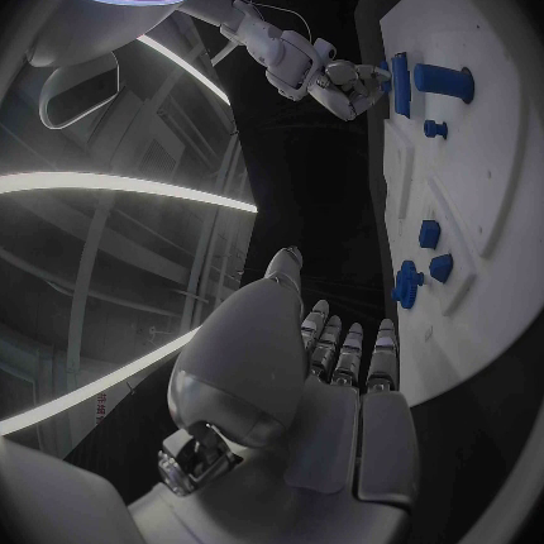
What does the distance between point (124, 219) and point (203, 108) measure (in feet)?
6.31

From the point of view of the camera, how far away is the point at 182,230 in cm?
228.0

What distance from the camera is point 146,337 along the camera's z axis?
7.086 ft

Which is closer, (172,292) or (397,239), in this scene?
(397,239)

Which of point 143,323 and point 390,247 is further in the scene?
point 143,323

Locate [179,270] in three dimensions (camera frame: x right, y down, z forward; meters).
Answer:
(-1.323, -0.018, 2.220)

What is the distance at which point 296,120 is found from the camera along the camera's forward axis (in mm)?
1131

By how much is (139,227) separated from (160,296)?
2.790ft

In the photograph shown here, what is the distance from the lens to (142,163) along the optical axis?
67.24 inches

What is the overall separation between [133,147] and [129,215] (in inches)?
29.48

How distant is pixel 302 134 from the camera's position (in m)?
1.18

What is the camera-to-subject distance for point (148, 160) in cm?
177.0

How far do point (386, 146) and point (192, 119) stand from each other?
2988mm

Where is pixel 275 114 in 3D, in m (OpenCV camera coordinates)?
(0.031, -1.035, 1.176)

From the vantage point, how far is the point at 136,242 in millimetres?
1768

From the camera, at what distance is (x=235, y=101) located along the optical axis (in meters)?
1.25

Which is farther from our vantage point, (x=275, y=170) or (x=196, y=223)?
(x=196, y=223)

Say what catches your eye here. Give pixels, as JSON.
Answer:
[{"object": "board", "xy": [494, 216]}]
